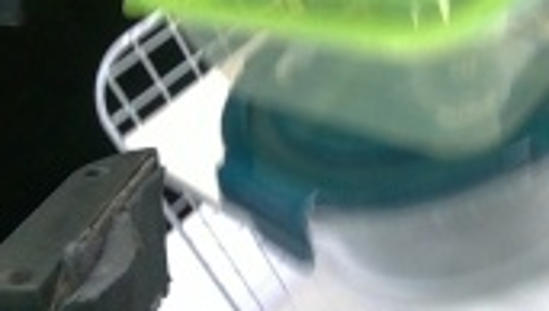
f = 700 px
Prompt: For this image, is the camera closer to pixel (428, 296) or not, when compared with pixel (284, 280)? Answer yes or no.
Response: yes

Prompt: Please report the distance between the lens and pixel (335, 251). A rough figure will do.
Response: around 221 mm

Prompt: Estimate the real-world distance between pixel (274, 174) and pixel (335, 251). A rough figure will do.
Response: around 31 mm

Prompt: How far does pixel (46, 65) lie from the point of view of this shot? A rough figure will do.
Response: around 1287 mm

